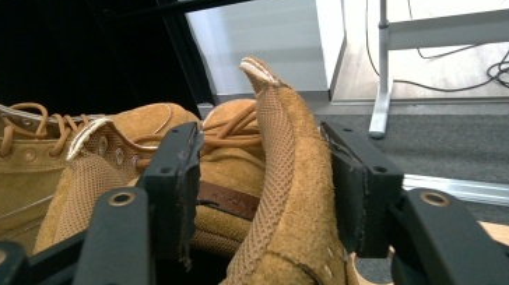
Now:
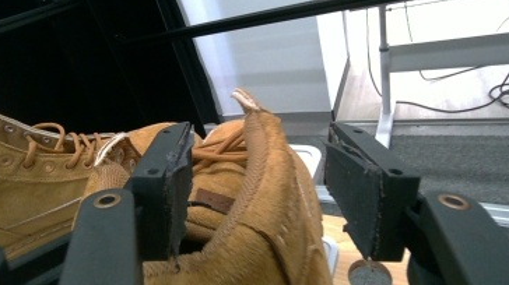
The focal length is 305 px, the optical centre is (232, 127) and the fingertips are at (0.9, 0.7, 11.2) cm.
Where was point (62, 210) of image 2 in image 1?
[44, 200]
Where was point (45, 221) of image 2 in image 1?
[28, 214]
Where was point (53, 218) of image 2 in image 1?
[37, 211]
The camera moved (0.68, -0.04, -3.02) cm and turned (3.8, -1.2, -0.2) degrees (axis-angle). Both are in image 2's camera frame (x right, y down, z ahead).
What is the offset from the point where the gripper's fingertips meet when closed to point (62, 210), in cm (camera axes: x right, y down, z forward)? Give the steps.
Match in image 1: (44, 200)
Lens distortion: small
Corrected for the turn = (44, 200) rotated by (-3.8, 1.2, 0.2) degrees = (49, 220)
Disparity in x = 49 − 62 = -13 px
Pixels from centre = 49 − 232 = -183 px
Depth = (focal length × move right − pixels from centre × move ahead) / disparity = (305 × 0.68 − (-183) × (-3.02)) / (-13) = (207.4 − 552.66) / (-13) = -345.26 / (-13) = 26.6 cm
Right of the camera ≈ -15.0 cm
Down from the camera ≈ 7.3 cm
From the fingertips = (right, down, depth) − fingertips = (-15.0, 7.3, 26.6) − (0.9, 0.7, 11.2) = (-15.9, 6.6, 15.4) cm
Would the fingertips close on that exact spot? no
